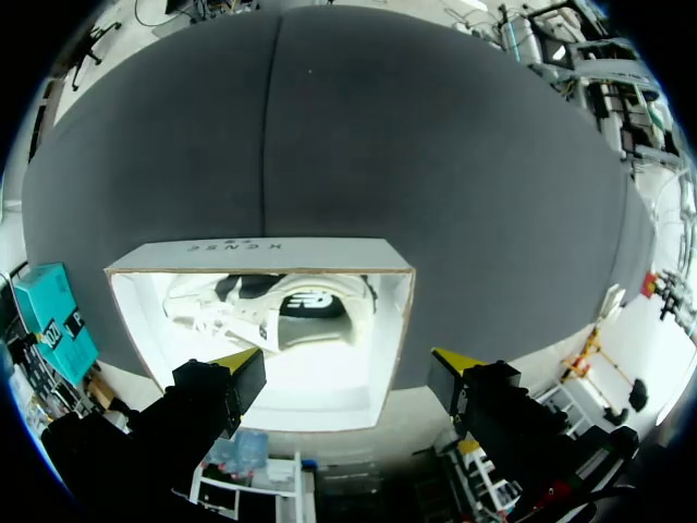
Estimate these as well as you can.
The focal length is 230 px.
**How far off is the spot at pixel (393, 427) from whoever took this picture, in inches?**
73.0

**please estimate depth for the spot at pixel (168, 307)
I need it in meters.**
0.232

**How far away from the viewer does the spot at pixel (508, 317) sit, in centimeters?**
39.6

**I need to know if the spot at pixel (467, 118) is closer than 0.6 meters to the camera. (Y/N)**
Y

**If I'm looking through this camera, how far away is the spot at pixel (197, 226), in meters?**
0.261

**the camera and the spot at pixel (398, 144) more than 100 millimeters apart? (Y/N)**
Y

